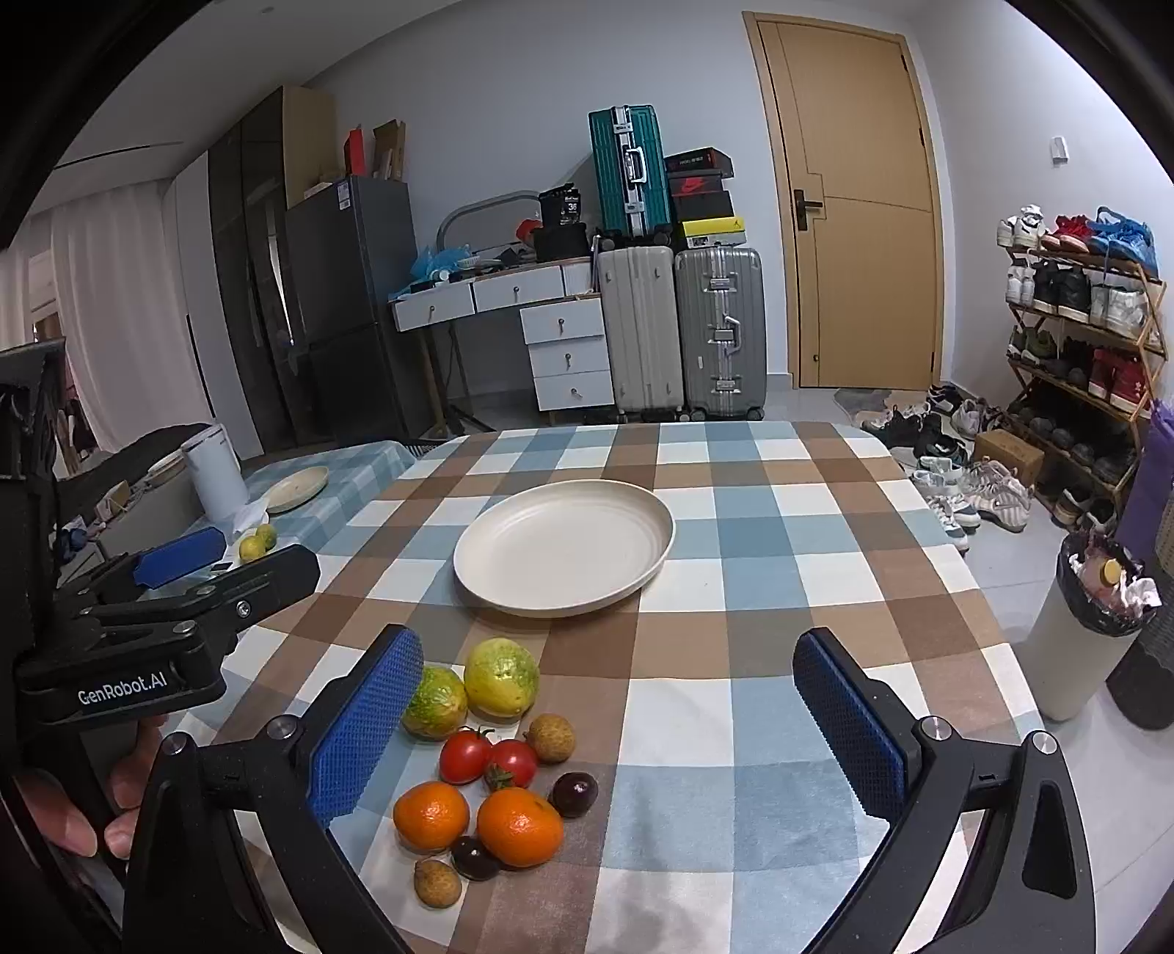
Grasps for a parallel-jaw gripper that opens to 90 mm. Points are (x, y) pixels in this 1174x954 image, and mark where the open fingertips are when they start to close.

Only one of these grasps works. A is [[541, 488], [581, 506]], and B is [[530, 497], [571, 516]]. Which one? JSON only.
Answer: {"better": "B", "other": "slips"}

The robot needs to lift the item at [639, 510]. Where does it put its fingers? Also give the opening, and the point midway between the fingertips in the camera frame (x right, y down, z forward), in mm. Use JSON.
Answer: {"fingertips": [[486, 643], [517, 600]], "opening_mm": 49, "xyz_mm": [-79, 85, 325]}

